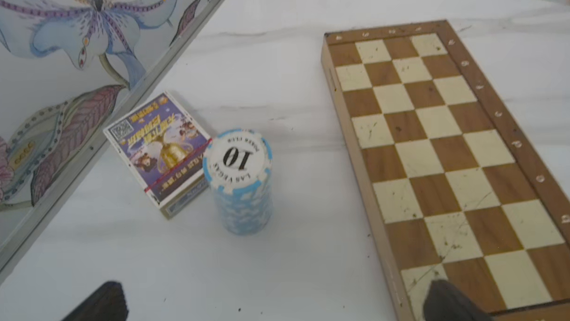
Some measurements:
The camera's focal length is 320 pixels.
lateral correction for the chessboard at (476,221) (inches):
right: 5
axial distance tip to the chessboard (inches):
3
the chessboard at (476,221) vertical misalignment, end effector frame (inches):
down: 2
